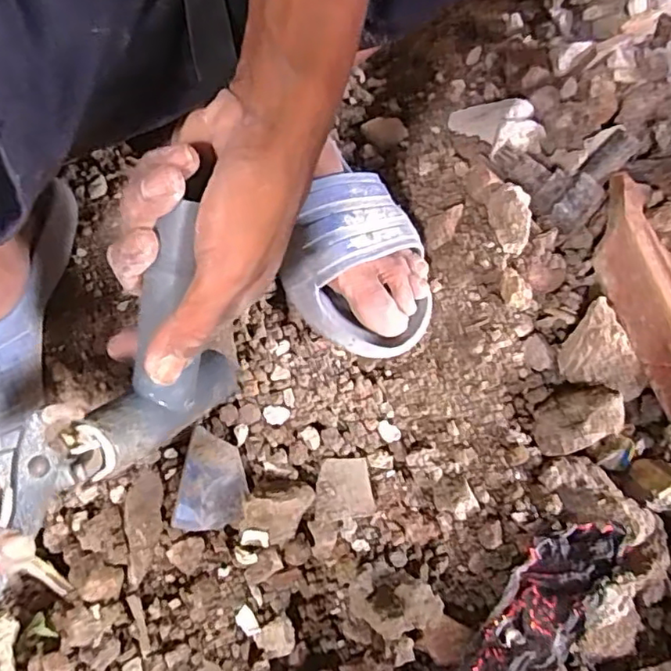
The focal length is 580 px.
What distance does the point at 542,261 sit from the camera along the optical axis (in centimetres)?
43.5

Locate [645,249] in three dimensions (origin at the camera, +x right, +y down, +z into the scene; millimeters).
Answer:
(216, -60, 408)

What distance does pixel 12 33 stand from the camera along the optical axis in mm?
226

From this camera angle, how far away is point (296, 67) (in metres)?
0.252

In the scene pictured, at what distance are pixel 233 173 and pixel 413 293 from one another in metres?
0.215

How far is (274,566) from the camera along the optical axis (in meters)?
0.363

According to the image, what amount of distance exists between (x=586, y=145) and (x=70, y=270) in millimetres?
403

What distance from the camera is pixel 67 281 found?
389 millimetres

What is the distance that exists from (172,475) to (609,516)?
278mm

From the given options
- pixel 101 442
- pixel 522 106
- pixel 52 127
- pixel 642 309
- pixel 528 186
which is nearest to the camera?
pixel 52 127

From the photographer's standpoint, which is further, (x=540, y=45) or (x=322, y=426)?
(x=540, y=45)

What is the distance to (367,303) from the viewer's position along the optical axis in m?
0.411

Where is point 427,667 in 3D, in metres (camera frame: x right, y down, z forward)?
(0.056, 0.201, 0.355)

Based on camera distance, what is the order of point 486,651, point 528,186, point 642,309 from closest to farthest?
1. point 486,651
2. point 642,309
3. point 528,186

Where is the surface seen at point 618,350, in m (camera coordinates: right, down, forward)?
(0.191, 0.010, 0.395)

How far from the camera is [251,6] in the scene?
0.270 m

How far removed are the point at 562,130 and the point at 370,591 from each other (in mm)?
380

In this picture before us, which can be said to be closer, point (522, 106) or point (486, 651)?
point (486, 651)

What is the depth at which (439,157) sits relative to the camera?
521 millimetres

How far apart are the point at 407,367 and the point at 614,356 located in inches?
5.51

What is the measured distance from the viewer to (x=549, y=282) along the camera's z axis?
1.441 ft

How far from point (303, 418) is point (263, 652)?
147 mm
